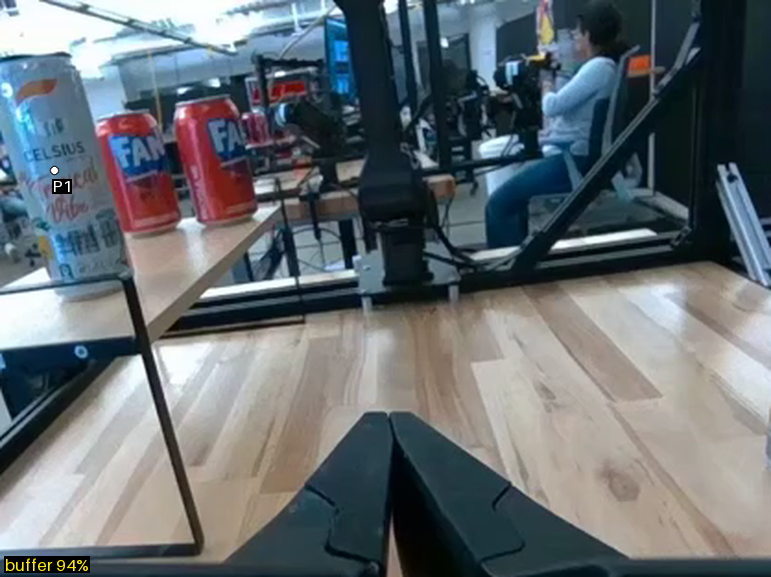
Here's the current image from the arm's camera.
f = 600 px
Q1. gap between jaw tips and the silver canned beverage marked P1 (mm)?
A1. The Euclidean distance from the gripper fingertips to the silver canned beverage marked P1 is 393 millimetres.

